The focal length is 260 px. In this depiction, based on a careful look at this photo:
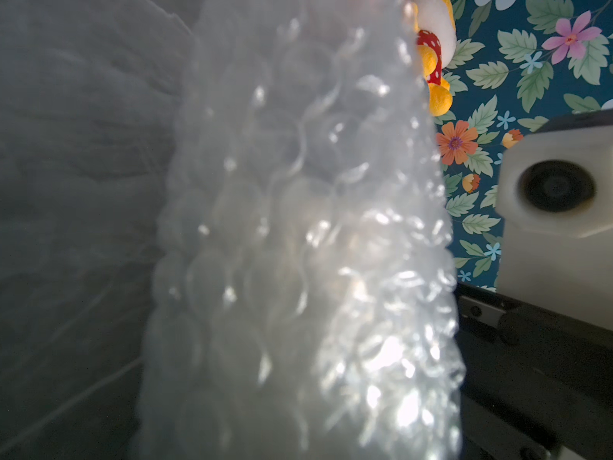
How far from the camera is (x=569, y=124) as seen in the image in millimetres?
86

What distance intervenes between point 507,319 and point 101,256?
0.509 ft

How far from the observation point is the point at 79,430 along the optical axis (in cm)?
6.3

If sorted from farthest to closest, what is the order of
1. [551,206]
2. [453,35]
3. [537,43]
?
1. [537,43]
2. [453,35]
3. [551,206]

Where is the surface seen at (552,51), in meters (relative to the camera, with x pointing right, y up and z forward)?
(0.415, 0.282, 0.424)

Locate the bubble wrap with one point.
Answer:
(293, 238)

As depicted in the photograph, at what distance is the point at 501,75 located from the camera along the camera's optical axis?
18.25 inches

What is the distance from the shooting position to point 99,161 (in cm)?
6.9

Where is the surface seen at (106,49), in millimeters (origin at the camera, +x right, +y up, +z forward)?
(-55, 47, 73)

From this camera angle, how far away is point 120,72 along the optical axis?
75 mm

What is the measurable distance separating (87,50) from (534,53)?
629 mm

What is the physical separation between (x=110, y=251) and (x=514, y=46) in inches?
25.31

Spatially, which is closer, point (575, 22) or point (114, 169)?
point (114, 169)

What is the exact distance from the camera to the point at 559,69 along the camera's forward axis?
0.424 m

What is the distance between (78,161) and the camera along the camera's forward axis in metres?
0.066

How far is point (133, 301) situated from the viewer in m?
0.074

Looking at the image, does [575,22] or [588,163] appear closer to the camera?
[588,163]

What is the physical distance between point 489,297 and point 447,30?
38.0 centimetres
